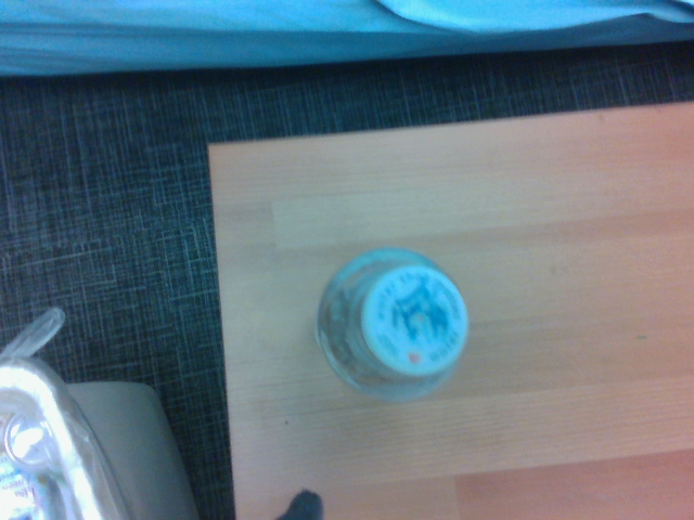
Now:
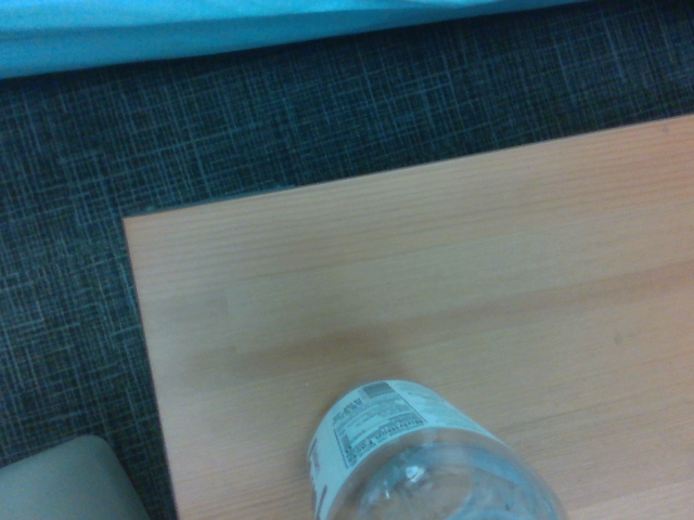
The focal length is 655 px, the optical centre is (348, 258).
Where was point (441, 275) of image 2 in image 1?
[427, 211]
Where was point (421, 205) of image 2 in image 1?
[417, 160]
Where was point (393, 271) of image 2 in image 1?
[392, 204]
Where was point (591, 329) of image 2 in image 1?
[535, 262]
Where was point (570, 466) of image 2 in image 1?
[511, 360]
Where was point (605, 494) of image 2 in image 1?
[536, 384]
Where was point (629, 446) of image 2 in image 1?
[557, 351]
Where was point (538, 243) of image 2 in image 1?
[500, 195]
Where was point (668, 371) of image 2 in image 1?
[591, 299]
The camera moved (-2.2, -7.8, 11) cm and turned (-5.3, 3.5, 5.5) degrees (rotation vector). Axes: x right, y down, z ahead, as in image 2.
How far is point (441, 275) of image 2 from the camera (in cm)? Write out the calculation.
Same point in image 1: (427, 211)
Lens distortion: small
With the camera's turn undone = (427, 211) rotated by (5.3, -3.5, -5.5) degrees = (380, 144)
Shift in y = 144 - 275 = -131 px
Pixels from centre = 144 - 258 = -114 px
Depth = (focal length * move down - pixels from centre * move ahead) / shift = (655 * (-7.8) - (-114) * 11) / (-131) = (-5109 - (-1254)) / (-131) = -3855 / (-131) = 29.4 cm
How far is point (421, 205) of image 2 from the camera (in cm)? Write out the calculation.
Same point in image 1: (417, 160)
Lens distortion: small
With the camera's turn undone = (417, 160) rotated by (5.3, -3.5, -5.5) degrees = (365, 93)
Shift in y = 93 - 205 = -112 px
Pixels from centre = 93 - 258 = -165 px
Depth = (focal length * move down - pixels from centre * move ahead) / shift = (655 * (-7.8) - (-165) * 11) / (-112) = (-5109 - (-1815)) / (-112) = -3294 / (-112) = 29.4 cm
